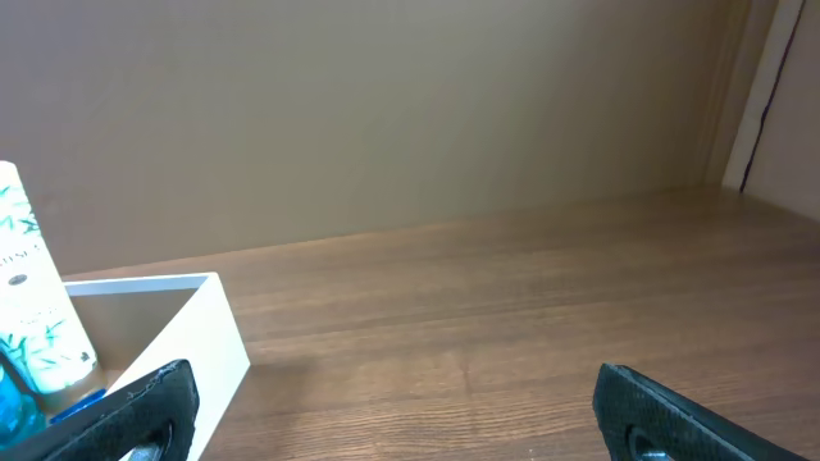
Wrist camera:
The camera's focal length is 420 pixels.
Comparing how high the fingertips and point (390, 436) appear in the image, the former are higher.
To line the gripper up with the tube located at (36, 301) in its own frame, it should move 294 mm to the left and 116 mm down.
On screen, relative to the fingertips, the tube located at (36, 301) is higher.
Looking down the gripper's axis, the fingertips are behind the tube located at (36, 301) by 199 mm.
